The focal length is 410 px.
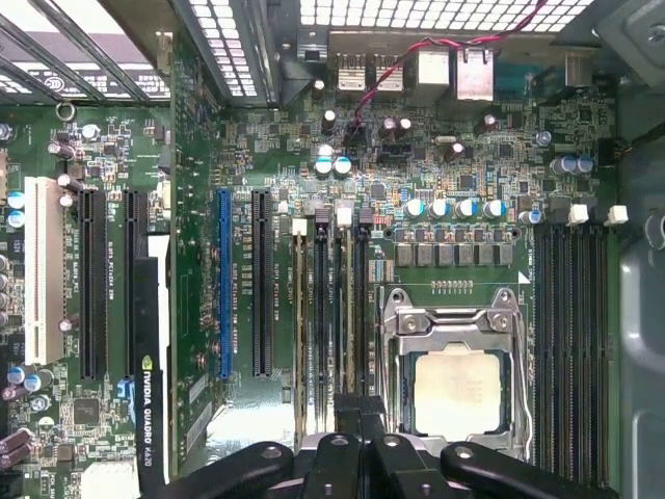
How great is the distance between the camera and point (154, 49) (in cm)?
14.6

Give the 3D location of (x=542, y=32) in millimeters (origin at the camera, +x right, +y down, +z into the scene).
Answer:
(91, -96, 175)

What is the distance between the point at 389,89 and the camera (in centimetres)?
19.5

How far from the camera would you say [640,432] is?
0.206 meters

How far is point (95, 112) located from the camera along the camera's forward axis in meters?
0.201

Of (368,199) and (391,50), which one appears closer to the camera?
(391,50)

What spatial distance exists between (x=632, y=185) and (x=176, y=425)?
0.774ft

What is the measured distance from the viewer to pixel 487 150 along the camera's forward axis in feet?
0.697

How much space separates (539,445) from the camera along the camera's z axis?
211 millimetres

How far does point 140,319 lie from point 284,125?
0.119 meters

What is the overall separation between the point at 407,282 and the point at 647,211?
0.122 meters

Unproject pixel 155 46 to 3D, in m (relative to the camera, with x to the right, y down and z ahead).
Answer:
(-0.062, -0.074, 0.143)

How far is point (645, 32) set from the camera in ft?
0.499

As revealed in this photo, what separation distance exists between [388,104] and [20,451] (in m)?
0.245

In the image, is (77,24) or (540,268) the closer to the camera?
(77,24)

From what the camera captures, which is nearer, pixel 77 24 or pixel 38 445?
pixel 77 24

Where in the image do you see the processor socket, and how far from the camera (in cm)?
(452, 379), 20.3 cm

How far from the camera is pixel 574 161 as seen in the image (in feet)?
0.676
